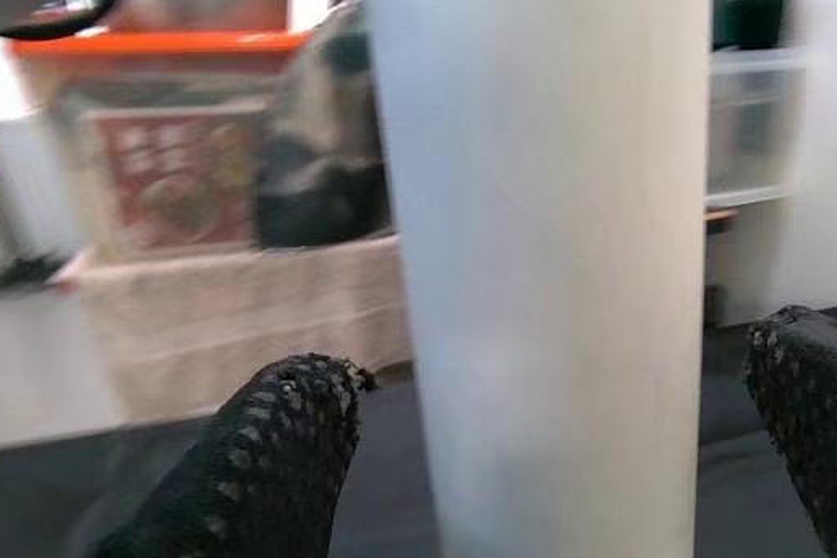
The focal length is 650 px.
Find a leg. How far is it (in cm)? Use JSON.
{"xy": [544, 329], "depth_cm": 7.1}
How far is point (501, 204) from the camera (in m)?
0.067
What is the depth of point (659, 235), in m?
0.071
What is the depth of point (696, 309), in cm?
7.8
